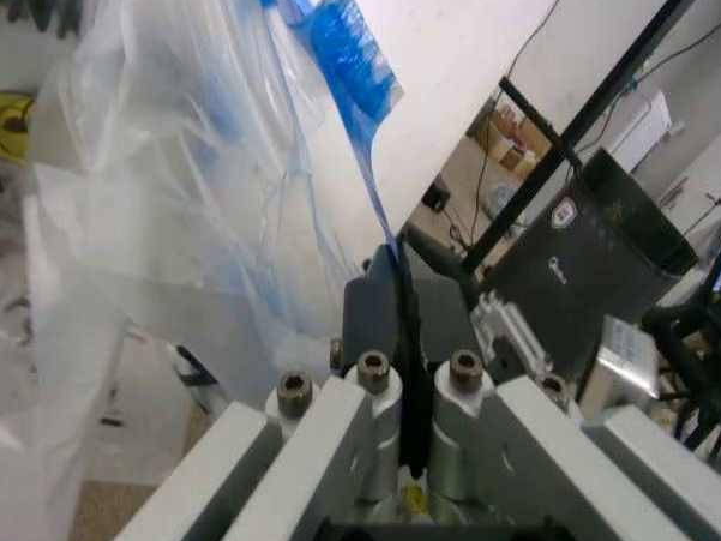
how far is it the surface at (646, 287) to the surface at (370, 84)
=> 0.639 m or so.
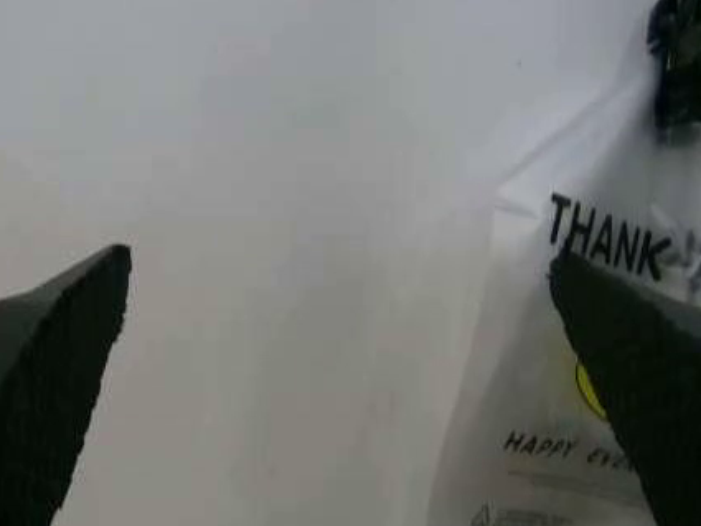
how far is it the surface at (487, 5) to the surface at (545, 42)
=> 0.054 m or so.
